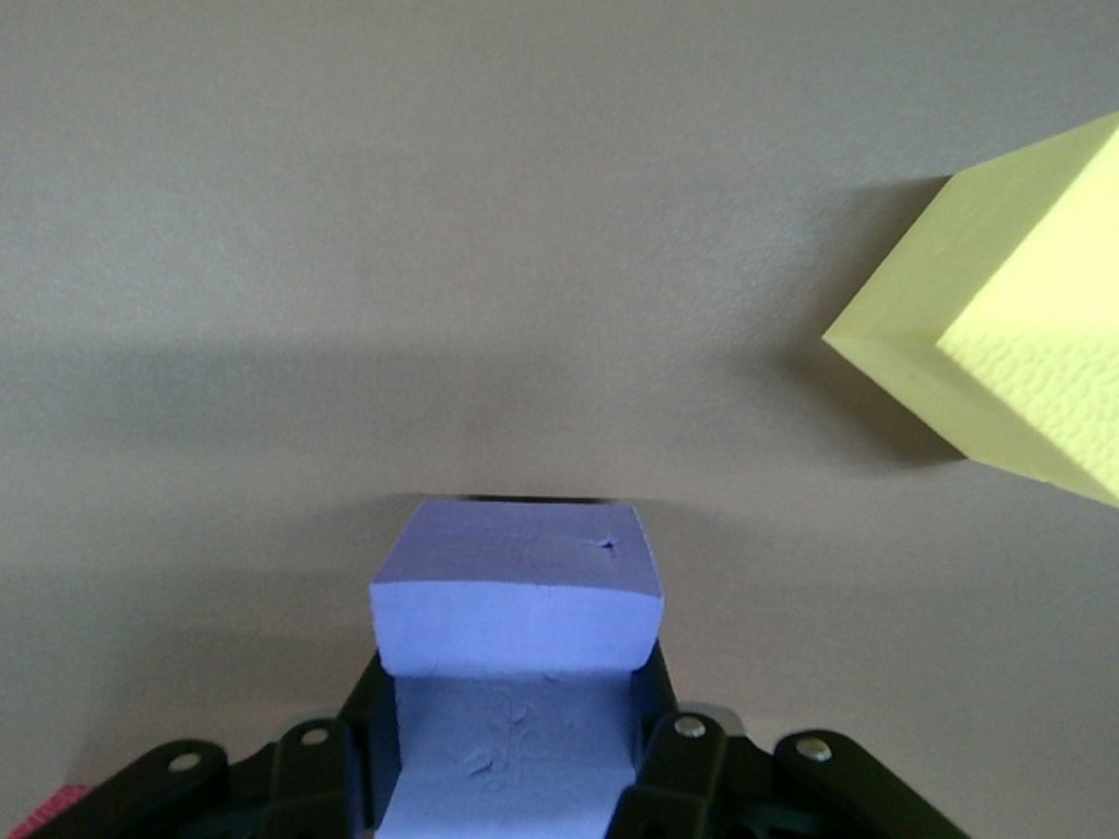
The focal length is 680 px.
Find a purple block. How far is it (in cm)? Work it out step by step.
Position in the image: (492, 589)
Endpoints: (371, 589), (660, 589)
Size in pixels = 660 - 371 = 289 px
True size ≈ 5.8 cm
Depth = focal length * true size / size in pixels = 680 * 5.8 / 289 = 13.6 cm
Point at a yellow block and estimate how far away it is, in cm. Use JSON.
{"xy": [985, 324], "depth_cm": 13.9}
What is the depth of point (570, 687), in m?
0.140
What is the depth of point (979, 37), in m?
0.190
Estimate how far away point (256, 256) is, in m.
0.198
